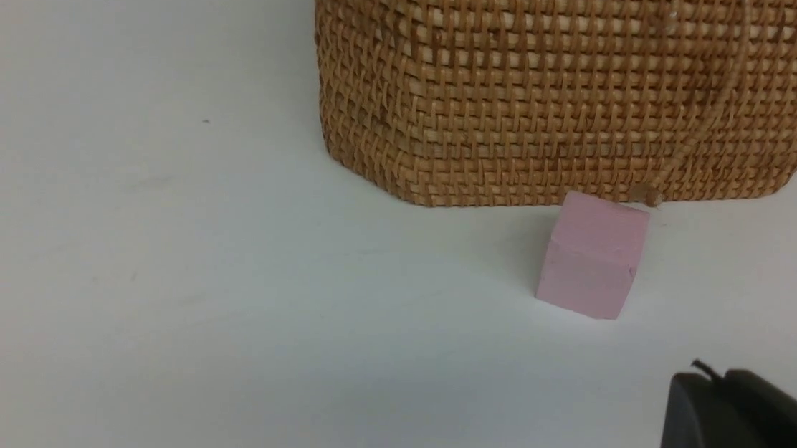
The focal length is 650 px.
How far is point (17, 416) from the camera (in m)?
0.213
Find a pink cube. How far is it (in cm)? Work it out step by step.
Location: (600, 228)
Edge pixels: (576, 311), (609, 202)
Span in pixels = sqrt((609 - 576)^2 + (311 - 202)^2) = 114 px
Actual span: about 4.6 cm
Depth = focal length * actual span / span in pixels = 650 * 4.6 / 114 = 26.2 cm
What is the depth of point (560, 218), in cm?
25.5
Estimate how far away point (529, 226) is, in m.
0.302
